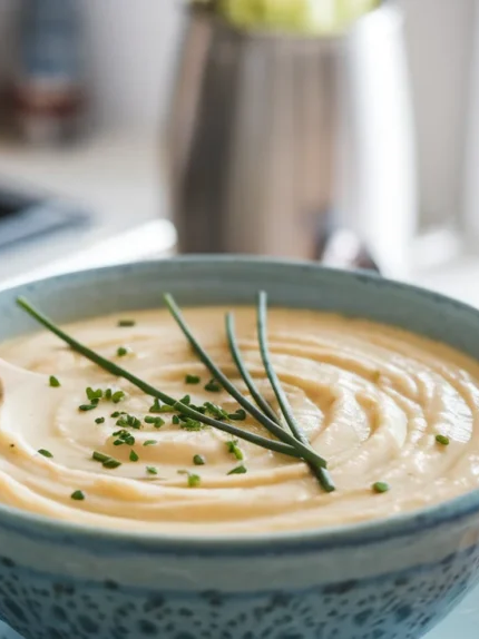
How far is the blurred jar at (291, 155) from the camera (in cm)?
88.6
